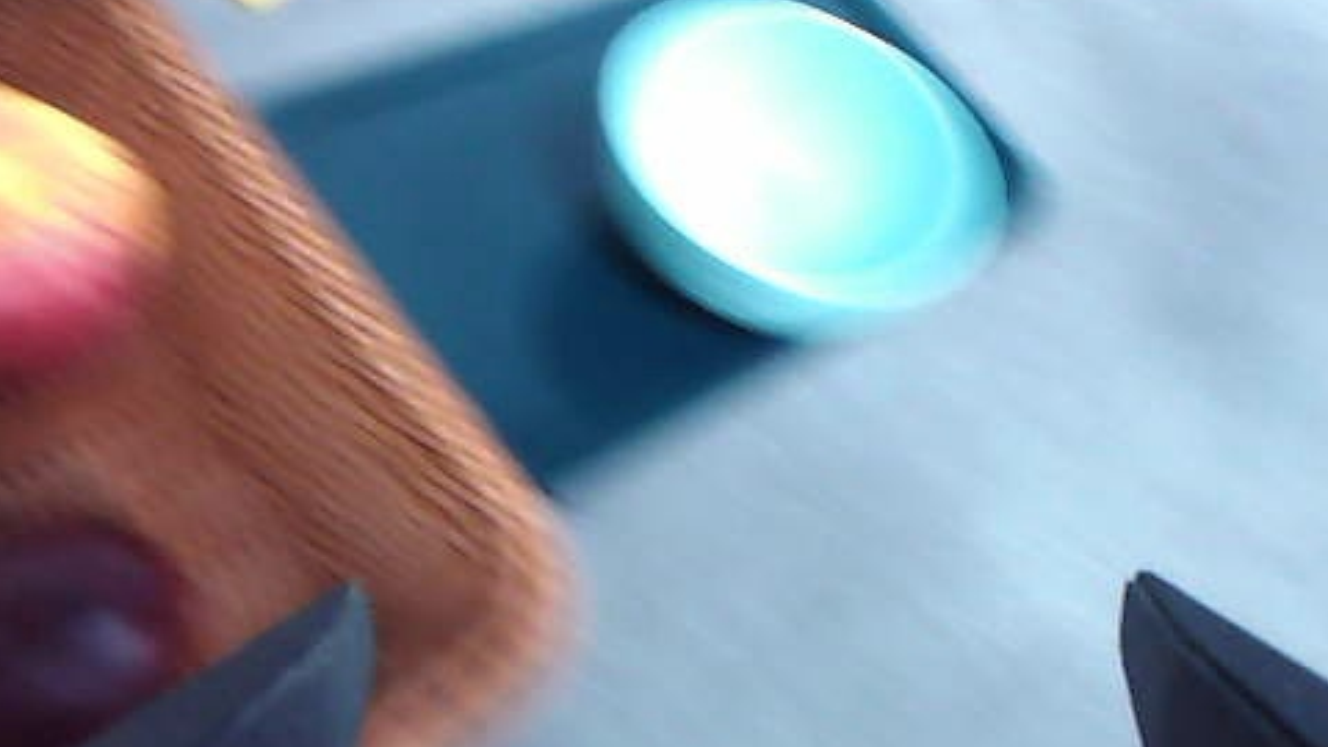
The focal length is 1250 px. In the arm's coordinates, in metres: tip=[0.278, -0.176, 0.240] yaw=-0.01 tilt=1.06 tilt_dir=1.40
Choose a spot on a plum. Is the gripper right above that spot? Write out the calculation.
Plum: pixel (26, 648)
Where the gripper would land: below the picture
Gap right in the picture ≈ -0.103 m
Gap up in the picture ≈ 0.046 m
Picture right, in the arm's axes = (cos(yaw), sin(yaw)) = (cos(-0.01), sin(-0.01)) = (1.000, -0.010)
Picture up, in the arm's axes = (-sin(yaw), cos(yaw)) = (0.010, 1.000)
Move = gap right × picture right + gap up × picture up = -0.103 × (1.000, -0.010) + 0.046 × (0.010, 1.000) = (-0.103, 0.047) m
New position = tip + move = (0.278, -0.176) + (-0.103, 0.047) = (0.175, -0.129) m
Distance to move = √((-0.103)² + 0.047²) = 0.113 m
Lined up (within 0.02 m)? 0.113 ≥ 0.02, so no
